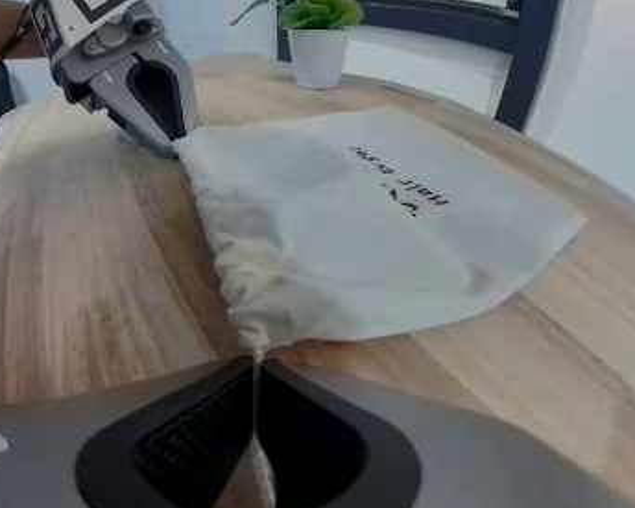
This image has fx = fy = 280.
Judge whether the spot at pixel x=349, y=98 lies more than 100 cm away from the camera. no
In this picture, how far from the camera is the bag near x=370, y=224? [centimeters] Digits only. 16.7
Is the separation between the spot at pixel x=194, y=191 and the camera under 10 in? yes
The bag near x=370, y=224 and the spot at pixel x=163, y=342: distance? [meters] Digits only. 0.129
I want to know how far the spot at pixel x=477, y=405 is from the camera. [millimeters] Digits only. 108
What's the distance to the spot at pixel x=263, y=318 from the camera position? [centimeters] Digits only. 12.9
